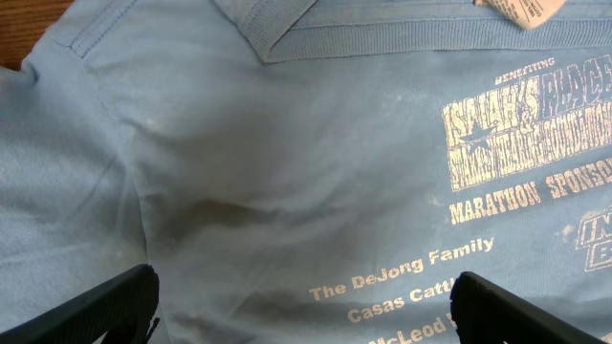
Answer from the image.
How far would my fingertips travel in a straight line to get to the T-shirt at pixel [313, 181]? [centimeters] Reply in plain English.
Looks like 9.1 centimeters.

